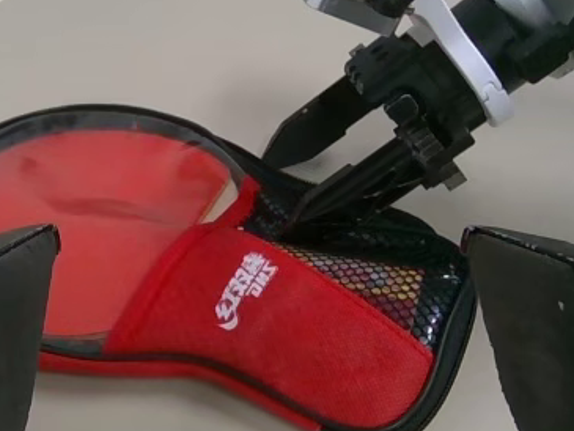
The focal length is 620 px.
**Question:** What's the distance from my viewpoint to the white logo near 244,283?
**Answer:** The camera is 26.2 centimeters from the white logo near 244,283.

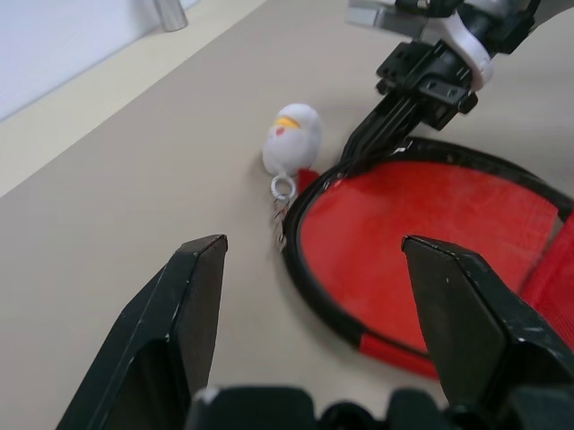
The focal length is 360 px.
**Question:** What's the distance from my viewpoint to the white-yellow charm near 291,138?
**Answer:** The camera is 28.7 centimeters from the white-yellow charm near 291,138.

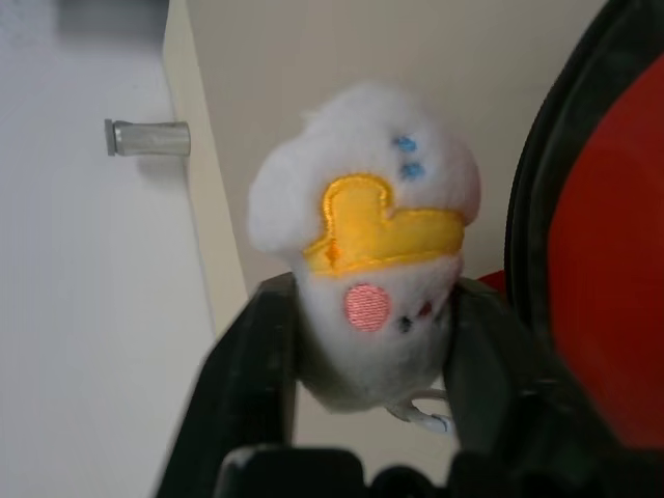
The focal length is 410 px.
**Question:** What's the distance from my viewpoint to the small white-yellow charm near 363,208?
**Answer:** The camera is 7.5 centimeters from the small white-yellow charm near 363,208.

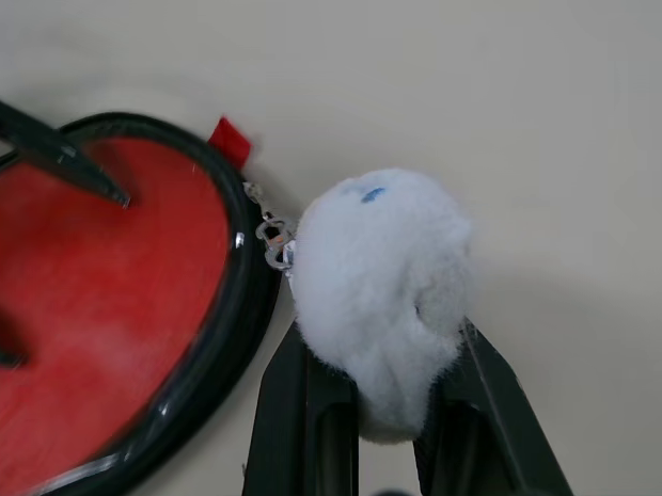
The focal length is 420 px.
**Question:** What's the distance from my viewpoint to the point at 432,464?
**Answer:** The camera is 6.8 centimeters from the point at 432,464.

